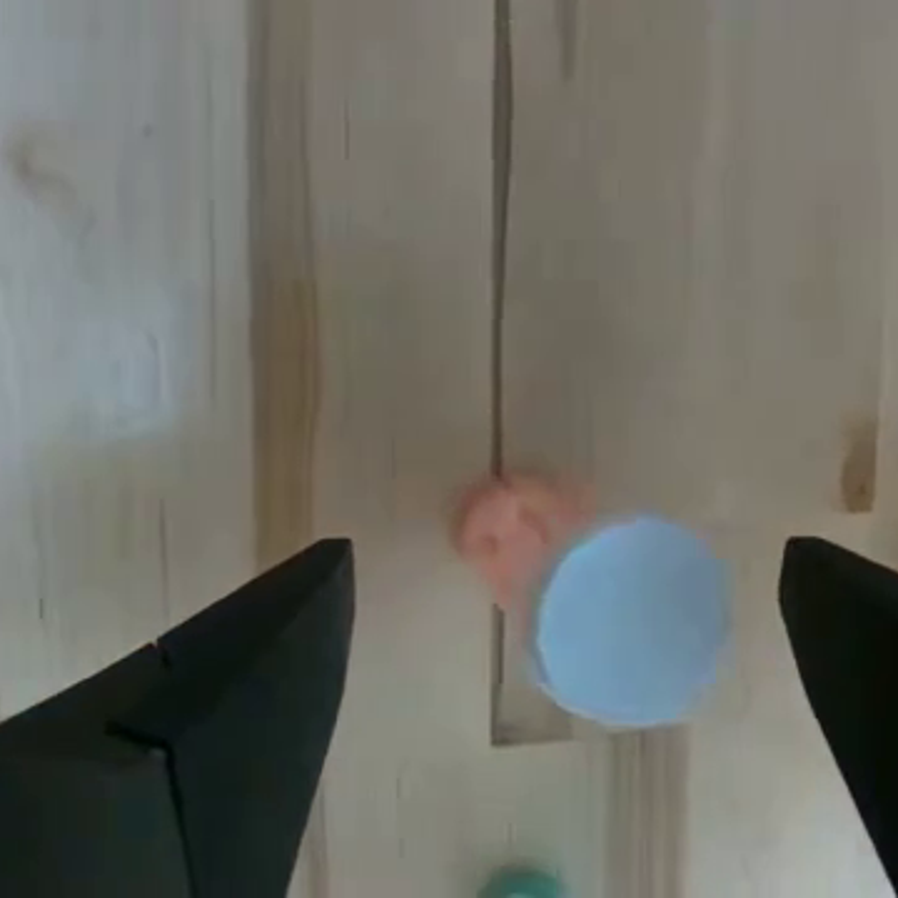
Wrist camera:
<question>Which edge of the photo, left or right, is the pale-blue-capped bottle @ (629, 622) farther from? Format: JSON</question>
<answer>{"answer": "left"}</answer>
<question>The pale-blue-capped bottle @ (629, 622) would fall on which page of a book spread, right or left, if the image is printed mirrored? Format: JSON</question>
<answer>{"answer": "left"}</answer>
